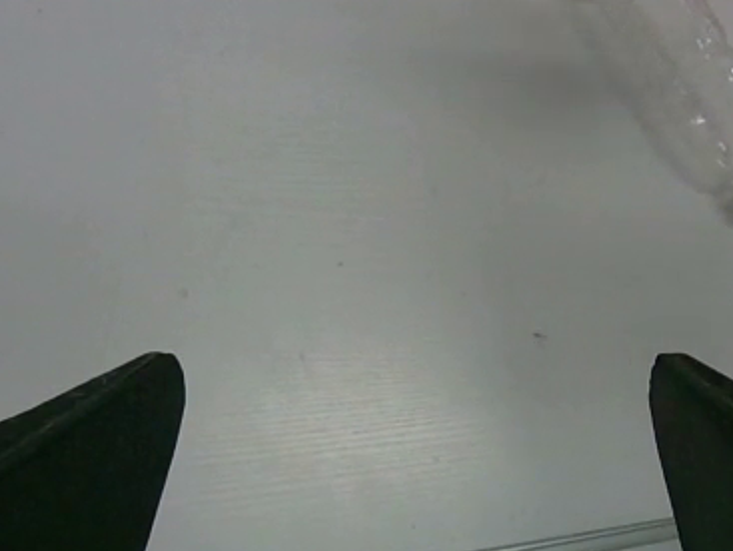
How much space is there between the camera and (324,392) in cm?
41.1

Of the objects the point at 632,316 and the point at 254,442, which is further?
the point at 632,316

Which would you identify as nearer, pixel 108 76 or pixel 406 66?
pixel 108 76

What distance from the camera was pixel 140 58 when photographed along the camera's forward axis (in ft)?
1.424

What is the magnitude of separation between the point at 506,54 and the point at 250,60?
172mm

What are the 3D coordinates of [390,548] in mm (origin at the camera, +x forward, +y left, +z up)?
(397, -13, -139)

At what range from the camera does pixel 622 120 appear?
53.2cm

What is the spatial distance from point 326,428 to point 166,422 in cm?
26.3

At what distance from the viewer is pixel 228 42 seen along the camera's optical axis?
0.454 meters

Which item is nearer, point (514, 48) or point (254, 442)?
point (254, 442)

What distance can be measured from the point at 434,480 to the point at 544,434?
0.074 meters

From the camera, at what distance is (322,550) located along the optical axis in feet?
1.270

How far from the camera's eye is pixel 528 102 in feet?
1.673

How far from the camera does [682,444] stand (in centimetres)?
12.6

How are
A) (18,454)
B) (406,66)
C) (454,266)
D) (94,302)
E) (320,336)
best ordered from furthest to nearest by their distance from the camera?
(406,66) > (454,266) > (320,336) > (94,302) > (18,454)

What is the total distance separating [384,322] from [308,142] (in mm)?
111

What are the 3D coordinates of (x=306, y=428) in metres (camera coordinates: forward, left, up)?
(0.402, 0.030, -0.078)

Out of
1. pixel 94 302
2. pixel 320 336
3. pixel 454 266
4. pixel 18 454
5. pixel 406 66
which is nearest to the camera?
pixel 18 454

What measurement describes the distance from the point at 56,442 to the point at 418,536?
1.062 ft

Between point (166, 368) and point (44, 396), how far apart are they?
250mm

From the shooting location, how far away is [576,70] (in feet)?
1.745

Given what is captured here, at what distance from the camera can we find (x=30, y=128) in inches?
15.93

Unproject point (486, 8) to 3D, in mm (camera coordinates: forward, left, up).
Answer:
(522, -81, 180)
